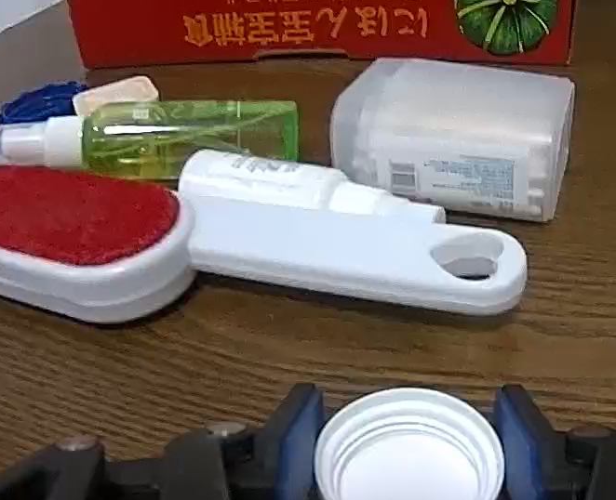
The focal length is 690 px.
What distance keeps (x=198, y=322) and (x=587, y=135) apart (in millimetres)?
196

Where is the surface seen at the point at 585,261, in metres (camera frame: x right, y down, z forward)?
(0.094, 0.004, 0.222)

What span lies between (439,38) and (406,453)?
30.5 centimetres

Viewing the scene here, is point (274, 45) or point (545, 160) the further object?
point (274, 45)

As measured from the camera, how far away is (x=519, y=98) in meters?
0.243

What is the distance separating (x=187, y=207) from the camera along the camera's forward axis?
0.227 m

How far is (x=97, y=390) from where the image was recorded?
0.653 ft

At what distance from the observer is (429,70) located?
10.53 inches

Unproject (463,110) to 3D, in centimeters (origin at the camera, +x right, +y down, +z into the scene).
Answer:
(5.5, -5.0, 24.0)

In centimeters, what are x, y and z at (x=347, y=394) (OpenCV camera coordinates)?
(1.0, 4.0, 18.7)

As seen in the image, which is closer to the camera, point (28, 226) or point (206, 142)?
point (28, 226)

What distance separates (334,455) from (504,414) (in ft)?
0.108

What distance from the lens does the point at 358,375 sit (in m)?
0.193

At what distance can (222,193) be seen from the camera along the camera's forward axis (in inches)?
9.38

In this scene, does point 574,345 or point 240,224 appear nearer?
point 574,345

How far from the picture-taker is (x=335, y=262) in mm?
204

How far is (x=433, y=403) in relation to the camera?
0.134 metres

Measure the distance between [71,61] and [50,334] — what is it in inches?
12.91

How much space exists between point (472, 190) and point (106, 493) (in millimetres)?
178

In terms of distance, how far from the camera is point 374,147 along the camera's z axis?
24.6cm

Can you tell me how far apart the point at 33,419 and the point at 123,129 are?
0.406 feet

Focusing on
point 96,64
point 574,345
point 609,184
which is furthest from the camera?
point 96,64

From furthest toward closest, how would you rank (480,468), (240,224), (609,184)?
(609,184), (240,224), (480,468)
